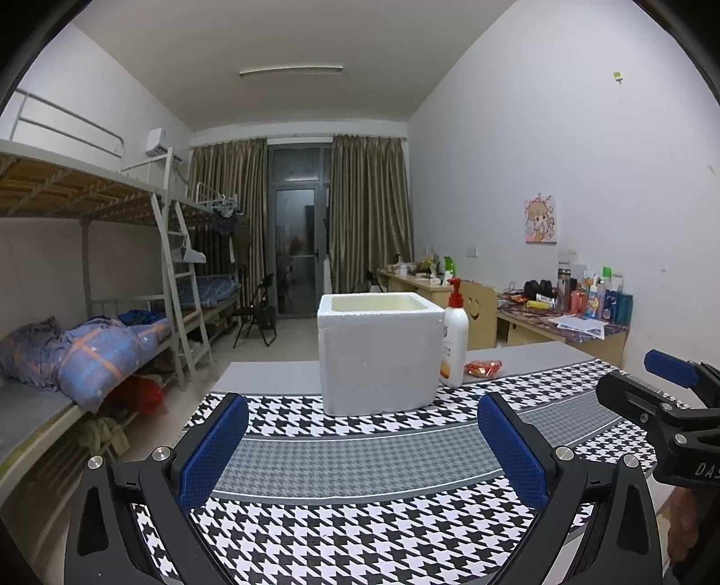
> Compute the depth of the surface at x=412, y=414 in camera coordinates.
Its depth is about 0.401 metres.
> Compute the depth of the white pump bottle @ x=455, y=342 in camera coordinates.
Its depth is about 0.461 metres.
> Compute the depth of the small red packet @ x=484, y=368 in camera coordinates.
Its depth is about 0.509 metres.
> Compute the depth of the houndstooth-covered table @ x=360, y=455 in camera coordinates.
Its depth is about 0.310 metres.
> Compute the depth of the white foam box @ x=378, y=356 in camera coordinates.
Its depth is about 0.377 metres.
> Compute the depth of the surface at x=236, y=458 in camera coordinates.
Its depth is about 0.285 metres.
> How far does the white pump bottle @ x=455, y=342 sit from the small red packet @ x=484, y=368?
About 0.112 metres apart.
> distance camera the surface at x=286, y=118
The surface at x=286, y=118 sits about 3.288 metres away.
